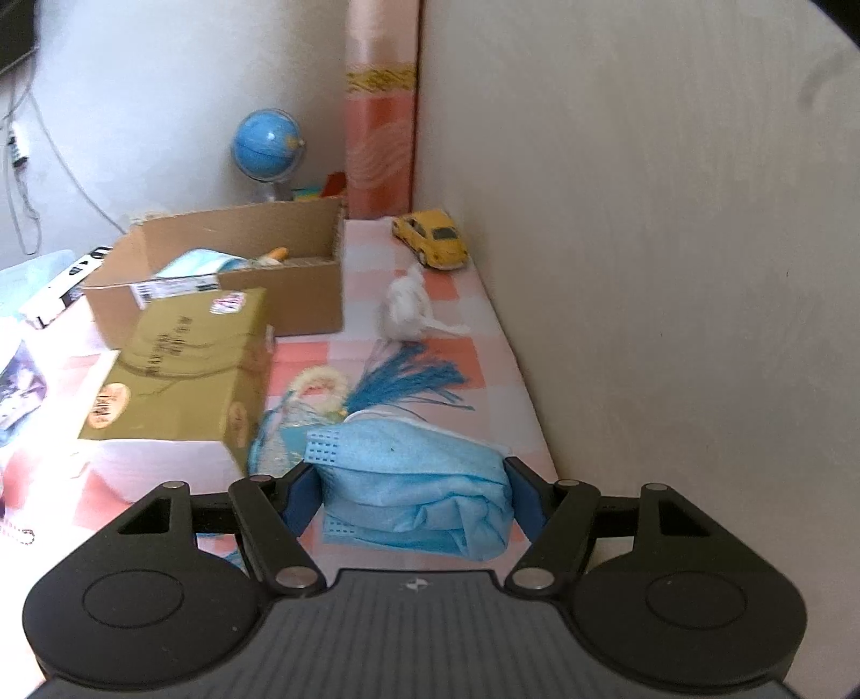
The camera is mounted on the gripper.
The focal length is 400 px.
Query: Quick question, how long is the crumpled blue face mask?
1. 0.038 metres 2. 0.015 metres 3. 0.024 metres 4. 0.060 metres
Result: 4
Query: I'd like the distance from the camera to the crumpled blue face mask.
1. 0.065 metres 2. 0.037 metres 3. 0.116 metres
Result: 3
